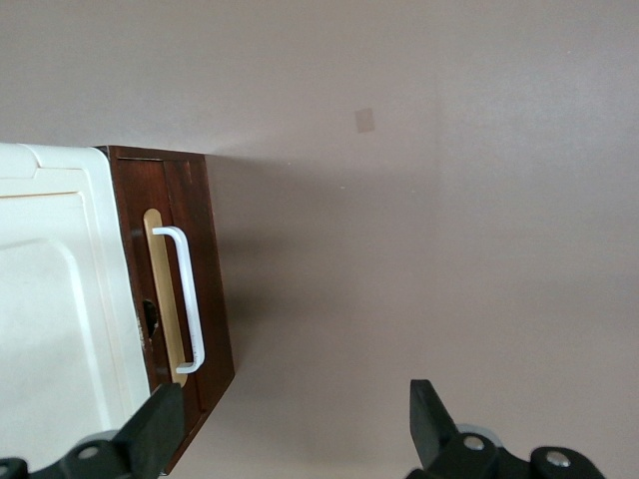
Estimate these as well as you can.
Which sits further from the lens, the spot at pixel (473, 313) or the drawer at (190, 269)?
the spot at pixel (473, 313)
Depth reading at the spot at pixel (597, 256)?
about 50.3 cm
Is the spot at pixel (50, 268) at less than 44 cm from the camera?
yes
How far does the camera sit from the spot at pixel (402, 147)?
about 50.8 cm
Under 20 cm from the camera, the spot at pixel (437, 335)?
no
